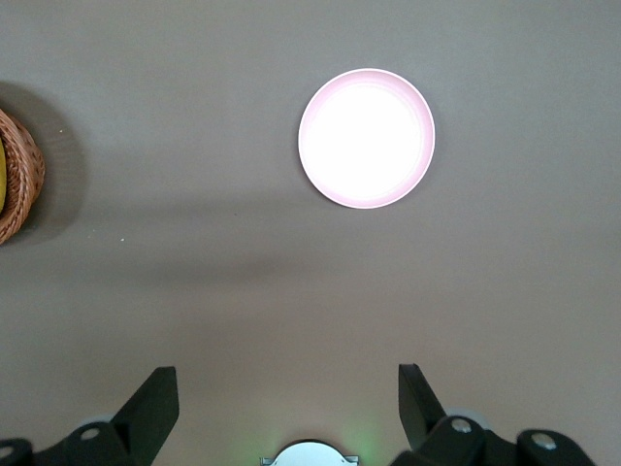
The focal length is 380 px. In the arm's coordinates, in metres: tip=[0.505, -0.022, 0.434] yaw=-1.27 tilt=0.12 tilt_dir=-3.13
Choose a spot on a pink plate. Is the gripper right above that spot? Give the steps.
Pink plate: pixel (367, 131)
Spot straight below the gripper: (312, 208)
Error right in the picture ≈ 0.082 m
Error up in the picture ≈ 0.115 m
Picture right, in the arm's axes = (cos(yaw), sin(yaw)) = (cos(-1.27), sin(-1.27)) = (0.296, -0.955)
Picture up, in the arm's axes = (-sin(yaw), cos(yaw)) = (0.955, 0.296)
Move = error right * picture right + error up * picture up = 0.082 * (0.296, -0.955) + 0.115 * (0.955, 0.296) = (0.134, -0.044) m
Target = tip + move = (0.505, -0.022) + (0.134, -0.044) = (0.639, -0.066) m
Length of the move = sqrt(0.134^2 + (-0.044)^2) = 0.141 m
Lined up (within 0.02 m)? 0.141 >= 0.02, so no
